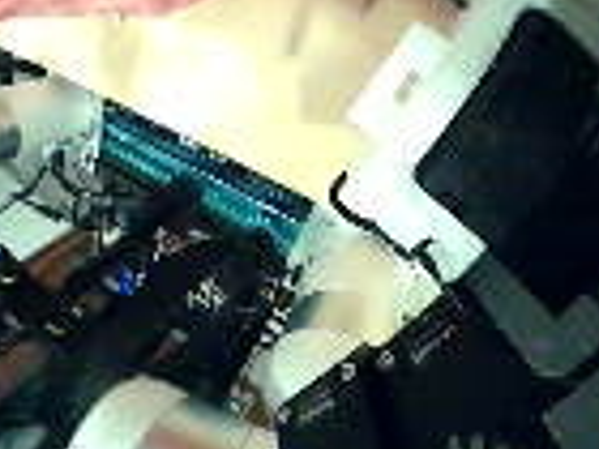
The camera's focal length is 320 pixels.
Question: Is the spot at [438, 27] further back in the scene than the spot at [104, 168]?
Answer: No

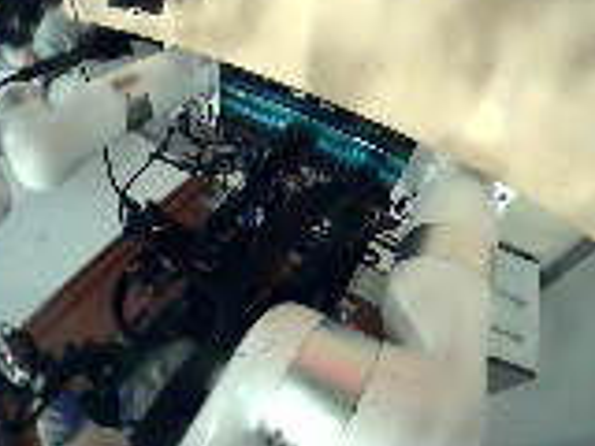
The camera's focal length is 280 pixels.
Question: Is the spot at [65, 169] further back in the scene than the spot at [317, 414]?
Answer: Yes

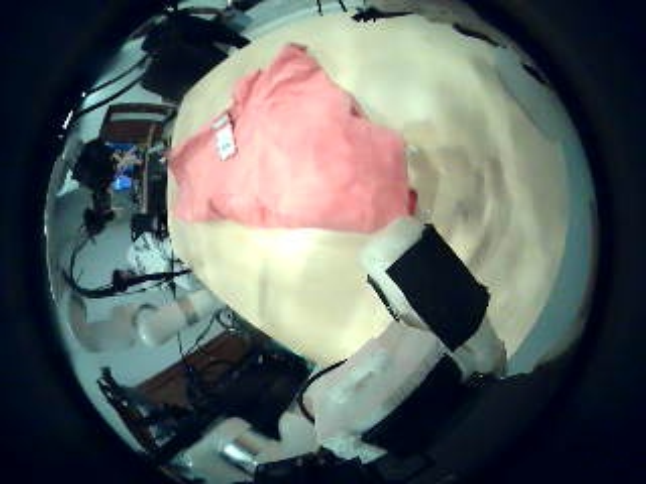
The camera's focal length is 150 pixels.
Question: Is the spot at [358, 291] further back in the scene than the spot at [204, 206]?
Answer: No

